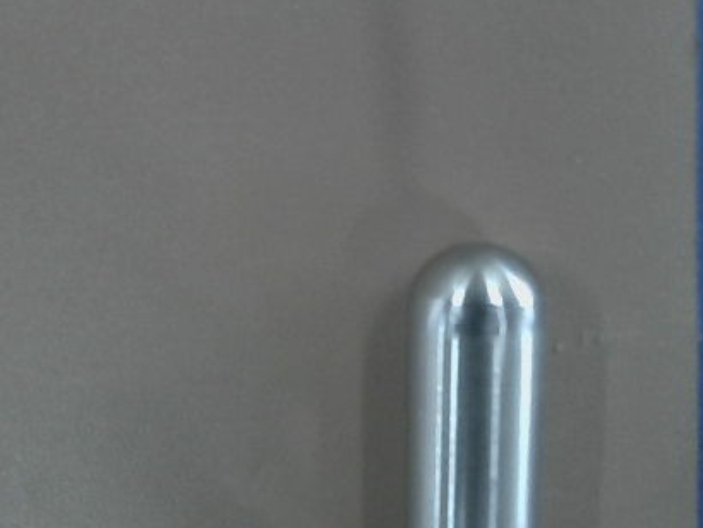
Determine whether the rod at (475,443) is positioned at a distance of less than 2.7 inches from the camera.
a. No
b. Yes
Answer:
a
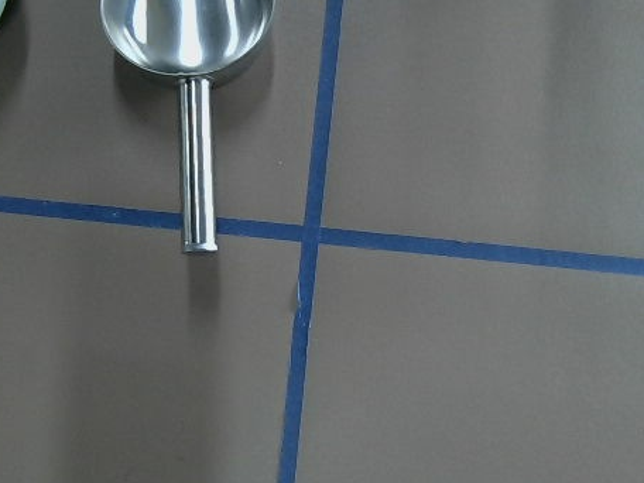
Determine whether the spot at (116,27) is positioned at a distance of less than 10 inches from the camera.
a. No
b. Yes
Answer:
a
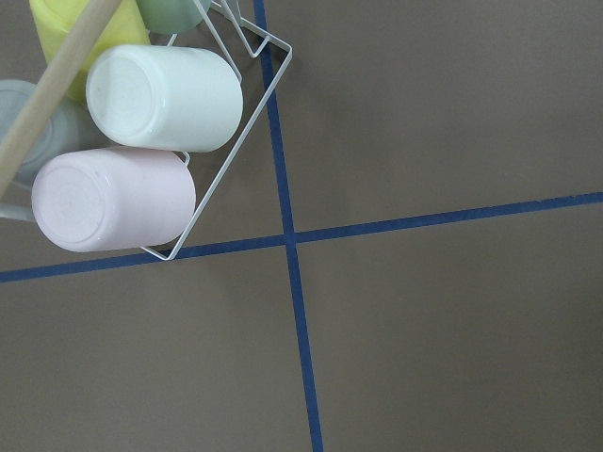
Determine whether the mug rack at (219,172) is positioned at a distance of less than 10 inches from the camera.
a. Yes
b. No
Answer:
b
